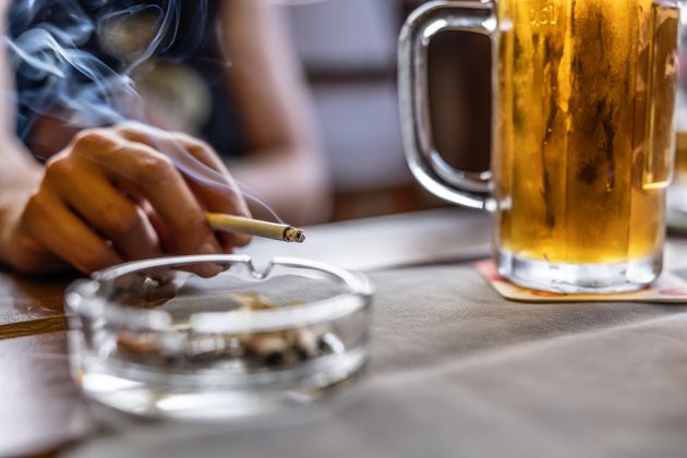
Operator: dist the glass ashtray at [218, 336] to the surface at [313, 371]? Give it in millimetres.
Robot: 35 millimetres
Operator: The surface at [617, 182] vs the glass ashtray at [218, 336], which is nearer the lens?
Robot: The glass ashtray at [218, 336]
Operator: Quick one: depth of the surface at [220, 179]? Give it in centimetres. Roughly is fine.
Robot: 54 centimetres
